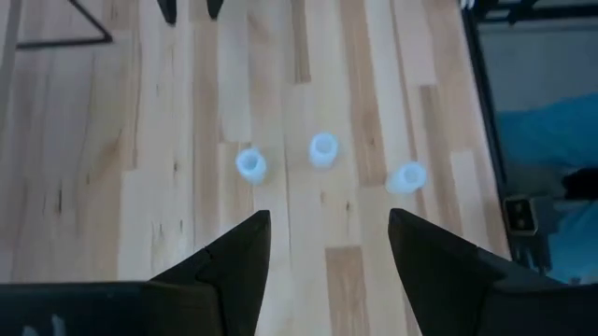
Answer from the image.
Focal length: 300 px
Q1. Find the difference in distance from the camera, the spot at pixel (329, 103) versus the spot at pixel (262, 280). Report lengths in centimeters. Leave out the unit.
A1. 33.2

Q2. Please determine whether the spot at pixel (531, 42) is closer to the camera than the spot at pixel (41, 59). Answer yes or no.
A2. No.

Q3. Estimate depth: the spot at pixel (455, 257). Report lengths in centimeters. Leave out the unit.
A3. 6.8

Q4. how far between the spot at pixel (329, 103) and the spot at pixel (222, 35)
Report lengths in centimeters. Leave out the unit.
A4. 19.0

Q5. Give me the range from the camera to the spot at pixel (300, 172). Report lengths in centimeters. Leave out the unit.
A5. 40.4

